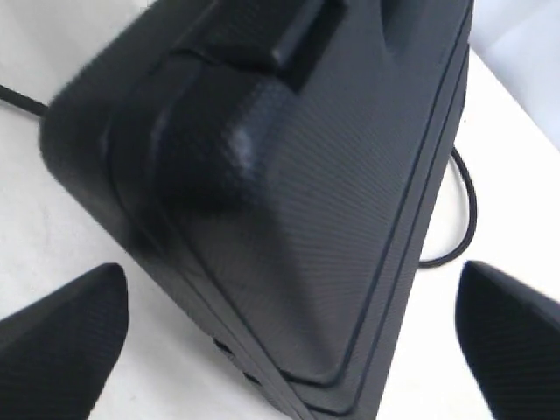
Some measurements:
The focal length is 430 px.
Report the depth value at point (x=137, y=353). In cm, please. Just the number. 10.6
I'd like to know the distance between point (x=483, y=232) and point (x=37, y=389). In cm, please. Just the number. 37.3
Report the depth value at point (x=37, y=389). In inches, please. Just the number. 2.6
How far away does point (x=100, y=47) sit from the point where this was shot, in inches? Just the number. 11.5
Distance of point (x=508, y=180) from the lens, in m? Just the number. 0.412
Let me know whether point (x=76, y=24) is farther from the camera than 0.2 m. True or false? True
